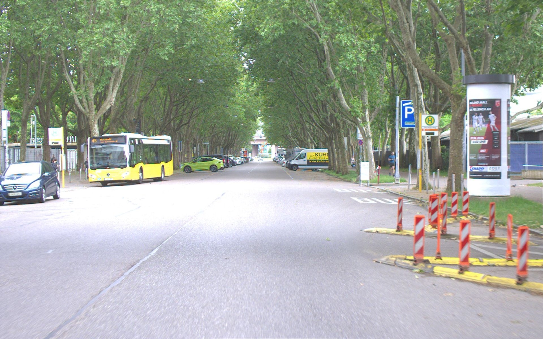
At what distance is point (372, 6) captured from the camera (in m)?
45.0

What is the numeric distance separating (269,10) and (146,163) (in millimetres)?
14850

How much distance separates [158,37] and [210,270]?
60767 mm

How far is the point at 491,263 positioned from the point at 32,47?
62.3m

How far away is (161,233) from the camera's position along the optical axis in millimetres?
18872

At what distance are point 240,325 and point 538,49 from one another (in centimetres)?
5455

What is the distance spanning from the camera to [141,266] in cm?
1338

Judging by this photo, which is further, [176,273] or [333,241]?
[333,241]

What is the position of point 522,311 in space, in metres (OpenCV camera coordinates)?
(2.59, 1.48, 9.91)

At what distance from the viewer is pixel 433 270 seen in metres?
13.1

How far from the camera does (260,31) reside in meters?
73.5

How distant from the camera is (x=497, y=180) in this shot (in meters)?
30.7

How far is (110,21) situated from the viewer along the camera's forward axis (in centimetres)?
6221

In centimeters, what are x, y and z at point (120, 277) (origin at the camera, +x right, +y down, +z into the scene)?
(-188, 140, 1219)

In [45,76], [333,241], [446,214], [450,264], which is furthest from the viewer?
[45,76]

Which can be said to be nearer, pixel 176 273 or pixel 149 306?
pixel 149 306

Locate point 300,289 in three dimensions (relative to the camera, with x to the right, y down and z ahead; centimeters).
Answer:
(36, 142, 1120)

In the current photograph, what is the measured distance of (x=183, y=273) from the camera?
41.3 feet

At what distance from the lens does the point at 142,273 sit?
41.3ft

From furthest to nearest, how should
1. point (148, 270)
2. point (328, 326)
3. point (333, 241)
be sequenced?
1. point (333, 241)
2. point (148, 270)
3. point (328, 326)

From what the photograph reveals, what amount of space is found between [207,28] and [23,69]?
50.1 feet

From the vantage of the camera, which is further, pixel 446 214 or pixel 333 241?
pixel 446 214

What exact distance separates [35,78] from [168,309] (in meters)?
65.6
